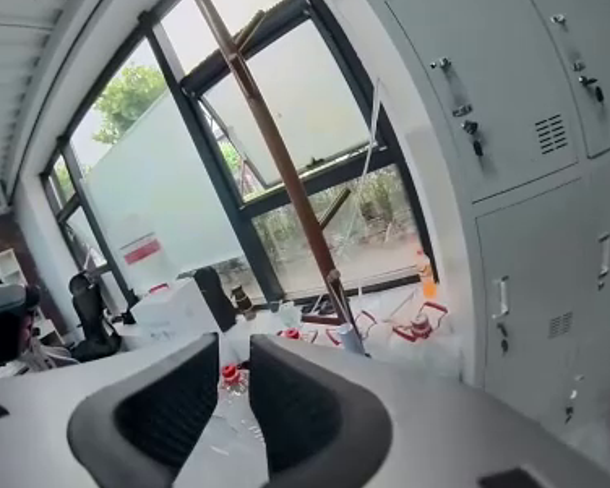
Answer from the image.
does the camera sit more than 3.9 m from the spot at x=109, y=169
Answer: No.
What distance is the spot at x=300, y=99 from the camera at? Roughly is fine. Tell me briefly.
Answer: 1.4 m or so.
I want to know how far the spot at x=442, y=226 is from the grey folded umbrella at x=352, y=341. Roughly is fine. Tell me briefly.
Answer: Approximately 0.6 m.
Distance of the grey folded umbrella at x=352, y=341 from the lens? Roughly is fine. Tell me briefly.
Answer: It's roughly 0.6 m from the lens.
